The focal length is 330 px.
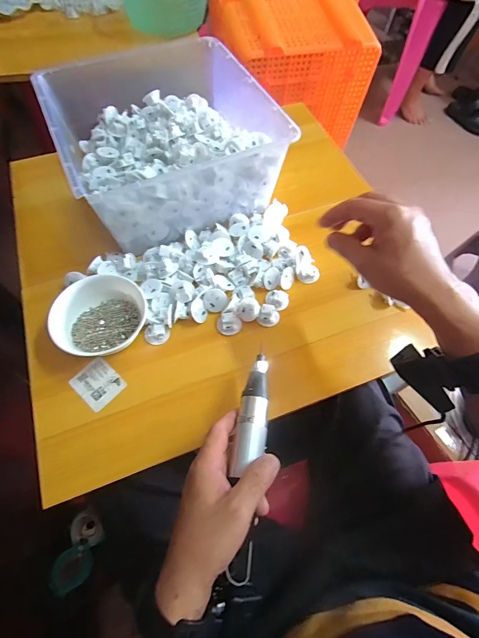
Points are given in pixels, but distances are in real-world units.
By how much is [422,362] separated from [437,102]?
1533 mm

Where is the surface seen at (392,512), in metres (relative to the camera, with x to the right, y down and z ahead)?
(0.184, 0.233, 0.402)

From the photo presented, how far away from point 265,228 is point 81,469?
41.3 centimetres

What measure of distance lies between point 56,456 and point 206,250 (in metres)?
0.325

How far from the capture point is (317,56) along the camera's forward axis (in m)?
0.773

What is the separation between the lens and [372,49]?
0.776 meters

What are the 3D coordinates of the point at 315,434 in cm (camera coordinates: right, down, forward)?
(10.2, 15.5, 44.7)

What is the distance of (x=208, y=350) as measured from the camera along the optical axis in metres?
0.481

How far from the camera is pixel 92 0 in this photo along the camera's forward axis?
824 millimetres

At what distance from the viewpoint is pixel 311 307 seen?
0.485 meters

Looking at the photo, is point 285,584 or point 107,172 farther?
point 107,172

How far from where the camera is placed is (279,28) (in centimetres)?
76.7

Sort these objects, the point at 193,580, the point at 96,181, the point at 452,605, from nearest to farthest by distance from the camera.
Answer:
the point at 193,580 → the point at 452,605 → the point at 96,181

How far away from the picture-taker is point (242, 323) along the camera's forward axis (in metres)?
0.469

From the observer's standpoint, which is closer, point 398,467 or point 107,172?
point 398,467

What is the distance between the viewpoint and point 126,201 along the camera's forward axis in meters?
0.432

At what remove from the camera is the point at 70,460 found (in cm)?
40.5

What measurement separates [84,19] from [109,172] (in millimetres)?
654

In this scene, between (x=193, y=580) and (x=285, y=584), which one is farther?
(x=285, y=584)

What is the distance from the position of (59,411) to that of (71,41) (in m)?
0.896

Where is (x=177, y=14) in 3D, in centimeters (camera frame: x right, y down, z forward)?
(-15.1, -74.5, 81.5)

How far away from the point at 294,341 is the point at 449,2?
4.427 ft

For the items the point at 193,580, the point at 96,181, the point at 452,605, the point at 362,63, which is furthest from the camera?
the point at 362,63
